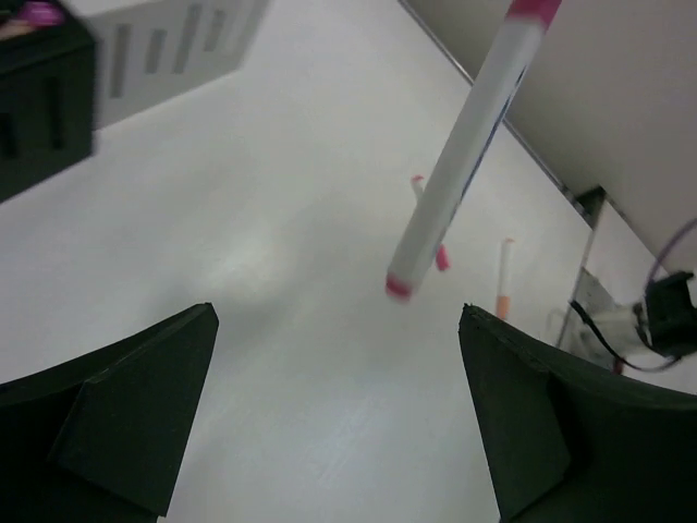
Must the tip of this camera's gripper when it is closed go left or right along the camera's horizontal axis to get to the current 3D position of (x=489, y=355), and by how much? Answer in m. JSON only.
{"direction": "right", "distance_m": 0.044}

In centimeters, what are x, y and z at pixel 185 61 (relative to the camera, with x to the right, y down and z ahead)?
(-14.6, -17.5, 37.1)

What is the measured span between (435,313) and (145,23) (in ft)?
1.237

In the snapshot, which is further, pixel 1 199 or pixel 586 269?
pixel 586 269

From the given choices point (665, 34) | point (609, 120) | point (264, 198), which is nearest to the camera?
point (264, 198)

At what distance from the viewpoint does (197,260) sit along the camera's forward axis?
0.366 m

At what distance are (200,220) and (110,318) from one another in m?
0.111

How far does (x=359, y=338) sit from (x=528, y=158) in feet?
1.544

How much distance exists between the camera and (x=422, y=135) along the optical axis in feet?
1.902

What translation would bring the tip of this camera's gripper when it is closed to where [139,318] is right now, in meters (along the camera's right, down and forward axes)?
(-0.158, 0.025, 0.179)

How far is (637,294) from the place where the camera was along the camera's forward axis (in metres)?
0.724

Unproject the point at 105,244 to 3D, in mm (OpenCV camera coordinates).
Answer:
(-194, -14, 332)

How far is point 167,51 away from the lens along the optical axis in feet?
1.111

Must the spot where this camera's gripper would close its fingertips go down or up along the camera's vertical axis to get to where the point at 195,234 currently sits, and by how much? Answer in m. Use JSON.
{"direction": "up", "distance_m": 0.042}

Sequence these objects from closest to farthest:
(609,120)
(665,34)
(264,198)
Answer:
(264,198), (665,34), (609,120)

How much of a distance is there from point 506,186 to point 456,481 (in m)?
0.418

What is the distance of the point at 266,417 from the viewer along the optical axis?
35.1cm

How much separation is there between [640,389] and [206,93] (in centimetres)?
44.8

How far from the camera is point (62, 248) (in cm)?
31.7

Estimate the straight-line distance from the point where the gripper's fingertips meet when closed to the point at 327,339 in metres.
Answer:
0.261

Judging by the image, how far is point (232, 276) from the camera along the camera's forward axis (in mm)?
377

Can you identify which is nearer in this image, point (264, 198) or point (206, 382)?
point (206, 382)

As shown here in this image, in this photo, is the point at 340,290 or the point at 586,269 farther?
the point at 586,269

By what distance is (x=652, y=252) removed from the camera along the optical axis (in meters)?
0.808

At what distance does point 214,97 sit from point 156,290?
0.210 meters

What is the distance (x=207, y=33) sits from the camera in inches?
14.09

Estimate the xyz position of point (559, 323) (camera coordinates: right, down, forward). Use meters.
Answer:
(0.290, 0.086, 0.596)
